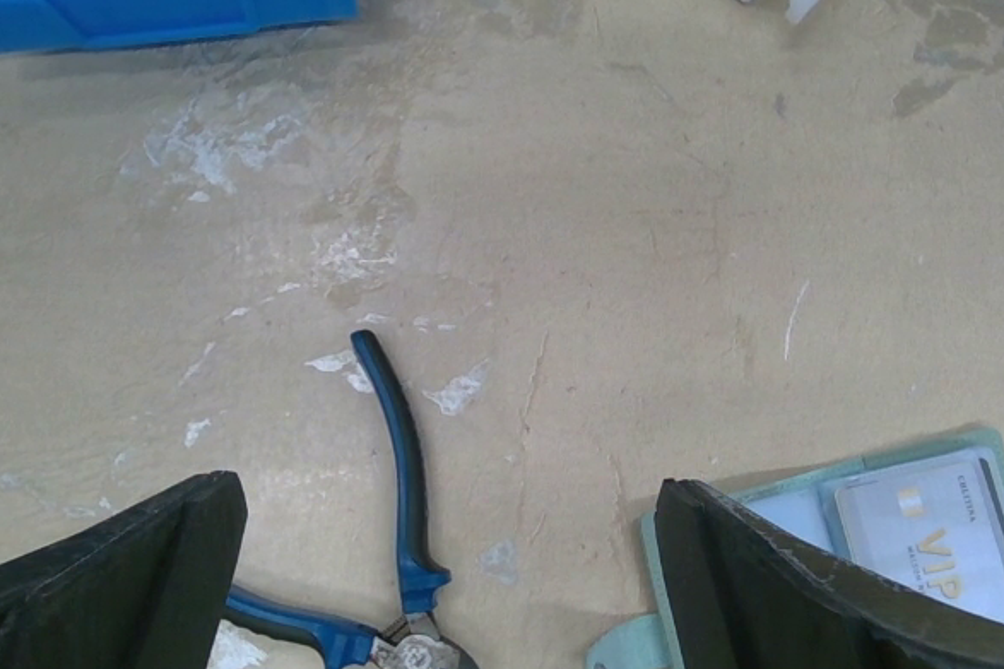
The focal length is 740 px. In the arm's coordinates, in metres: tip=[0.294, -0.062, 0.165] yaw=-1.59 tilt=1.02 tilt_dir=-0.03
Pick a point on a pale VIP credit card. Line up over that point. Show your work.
Pale VIP credit card: pixel (921, 515)
Spot straight below the gripper: (457, 497)
Error right in the image ≈ 0.184 m
Error up in the image ≈ -0.006 m
Image right, in the arm's axes = (cos(yaw), sin(yaw)) = (cos(-1.59), sin(-1.59)) = (-0.019, -1.000)
Image up, in the arm's axes = (-sin(yaw), cos(yaw)) = (1.000, -0.019)
Move = error right × image right + error up × image up = 0.184 × (-0.019, -1.000) + (-0.006) × (1.000, -0.019) = (-0.009, -0.184) m
New position = tip + move = (0.294, -0.062) + (-0.009, -0.184) = (0.285, -0.246) m
Length of the move = √((-0.009)² + (-0.184)²) = 0.184 m
Lined up before moving (within 0.02 m)? 0.184 ≥ 0.02, so no
